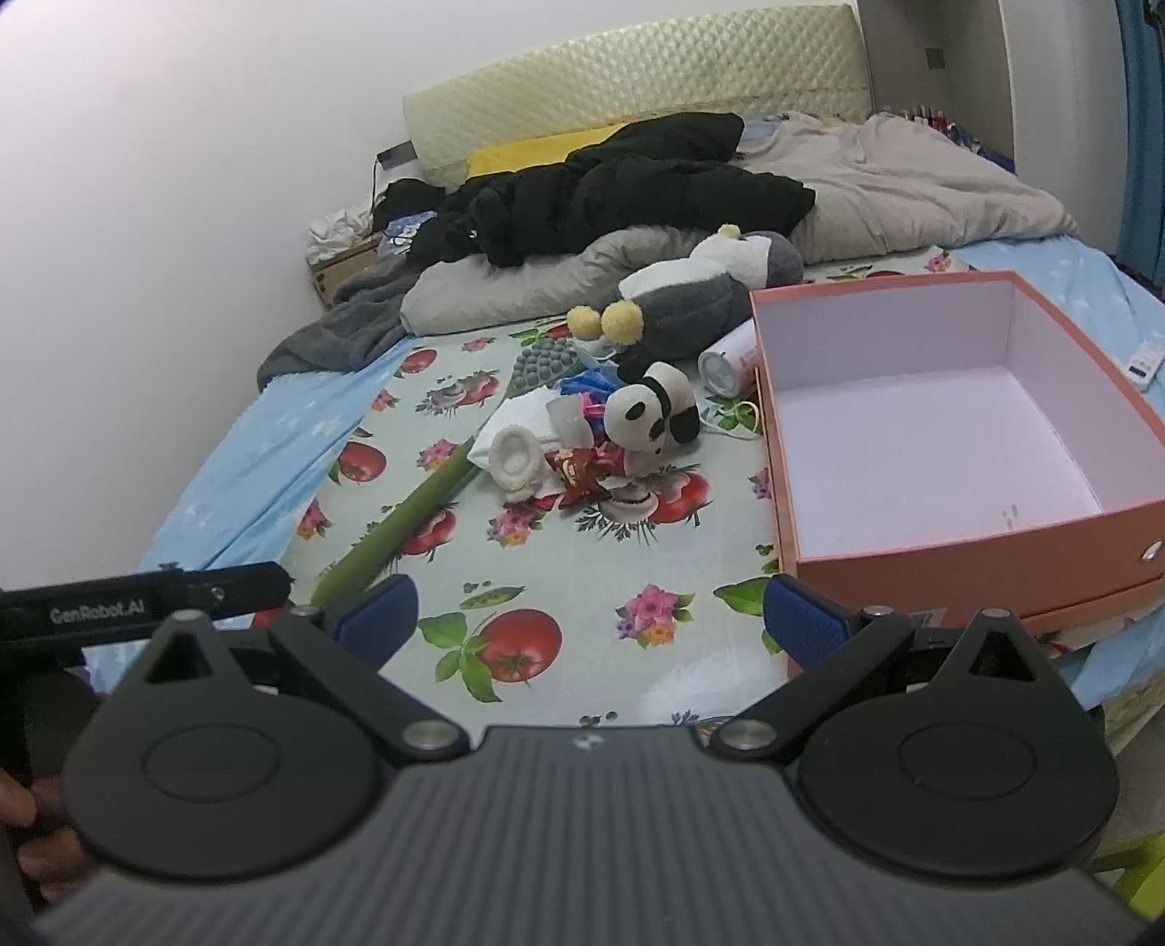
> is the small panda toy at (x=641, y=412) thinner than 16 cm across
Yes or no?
yes
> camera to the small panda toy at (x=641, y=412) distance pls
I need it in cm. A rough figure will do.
about 46 cm
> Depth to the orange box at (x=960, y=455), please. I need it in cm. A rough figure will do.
about 41 cm
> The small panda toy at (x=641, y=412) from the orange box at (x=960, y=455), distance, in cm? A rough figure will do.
about 30 cm
